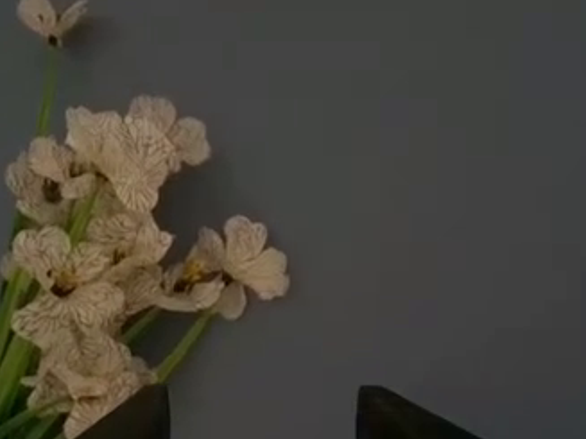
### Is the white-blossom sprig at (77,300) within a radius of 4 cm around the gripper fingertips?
no

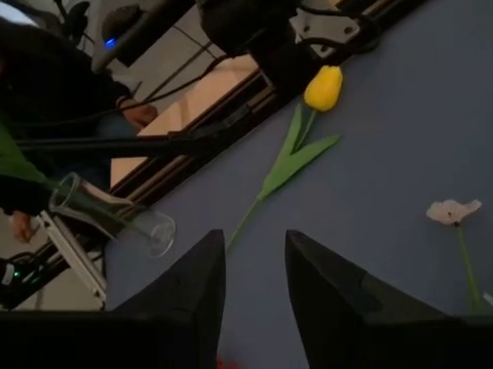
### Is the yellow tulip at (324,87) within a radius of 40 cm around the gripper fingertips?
yes

